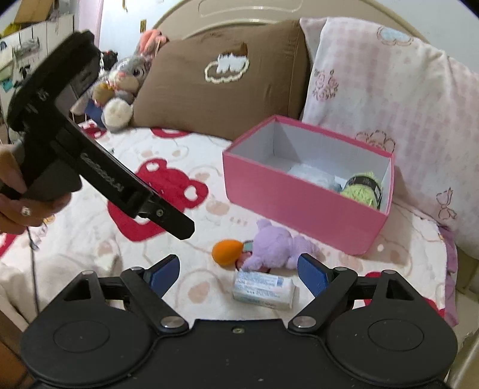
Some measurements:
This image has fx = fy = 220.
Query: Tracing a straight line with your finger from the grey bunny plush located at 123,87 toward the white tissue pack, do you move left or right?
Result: Right
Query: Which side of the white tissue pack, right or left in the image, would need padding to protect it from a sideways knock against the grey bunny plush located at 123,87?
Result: Left
